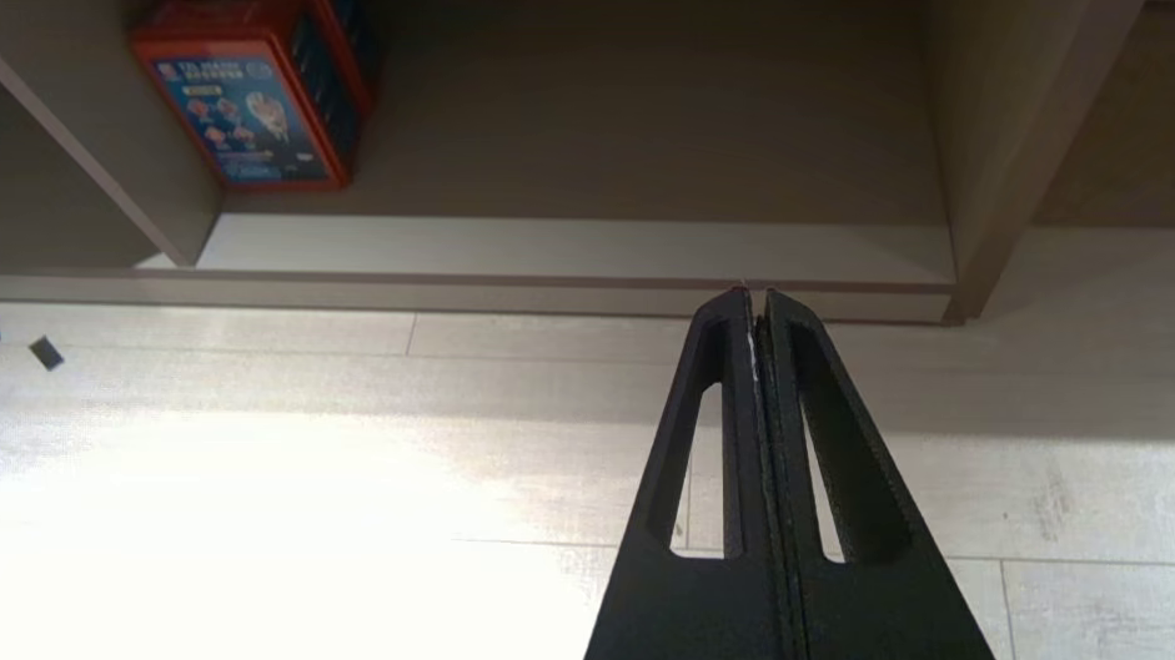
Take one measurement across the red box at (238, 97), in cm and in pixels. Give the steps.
Actual size: about 15.7 cm
Edges: (182, 122), (333, 56)
Size in pixels = sqrt((333 - 182)^2 + (122 - 56)^2) = 165 px
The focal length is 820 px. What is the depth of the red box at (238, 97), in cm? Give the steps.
Depth = focal length * actual size / size in pixels = 820 * 15.7 / 165 = 78.0 cm
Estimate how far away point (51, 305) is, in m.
0.89
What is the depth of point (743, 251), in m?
0.83
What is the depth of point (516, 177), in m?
0.88
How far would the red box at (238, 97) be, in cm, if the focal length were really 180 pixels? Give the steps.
Depth = focal length * actual size / size in pixels = 180 * 15.7 / 165 = 17.1 cm
